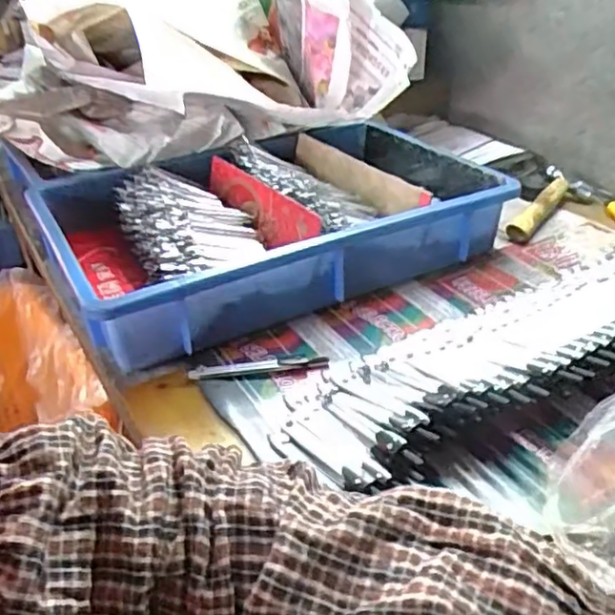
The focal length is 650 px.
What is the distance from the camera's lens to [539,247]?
0.682m

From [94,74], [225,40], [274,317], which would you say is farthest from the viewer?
[225,40]

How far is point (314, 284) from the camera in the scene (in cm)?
57.7

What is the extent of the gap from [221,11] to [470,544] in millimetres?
726

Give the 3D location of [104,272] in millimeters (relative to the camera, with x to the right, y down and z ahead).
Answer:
(-213, -37, 682)

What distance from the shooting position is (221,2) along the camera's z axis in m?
0.784

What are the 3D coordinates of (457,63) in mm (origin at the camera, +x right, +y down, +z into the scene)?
(215, -350, 930)

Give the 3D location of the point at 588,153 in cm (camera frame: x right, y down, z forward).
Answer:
(35.1, -19.3, 80.7)

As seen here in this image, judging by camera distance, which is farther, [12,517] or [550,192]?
[550,192]

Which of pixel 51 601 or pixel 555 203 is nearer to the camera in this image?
pixel 51 601

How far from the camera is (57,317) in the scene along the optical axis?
84.6cm

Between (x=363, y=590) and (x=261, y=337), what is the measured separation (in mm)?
349

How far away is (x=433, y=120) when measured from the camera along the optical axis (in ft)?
3.044

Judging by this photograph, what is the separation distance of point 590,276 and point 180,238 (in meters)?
0.382

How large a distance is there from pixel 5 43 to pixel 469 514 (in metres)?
2.291

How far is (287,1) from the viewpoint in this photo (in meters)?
0.810

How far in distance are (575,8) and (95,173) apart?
56.2 centimetres

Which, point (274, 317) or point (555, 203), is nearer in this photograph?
point (274, 317)

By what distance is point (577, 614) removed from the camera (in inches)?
8.88

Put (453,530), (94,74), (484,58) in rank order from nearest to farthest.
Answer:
(453,530)
(94,74)
(484,58)

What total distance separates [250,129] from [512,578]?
25.24 inches

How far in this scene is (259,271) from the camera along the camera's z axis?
537 millimetres

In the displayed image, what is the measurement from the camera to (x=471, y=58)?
2.978 ft
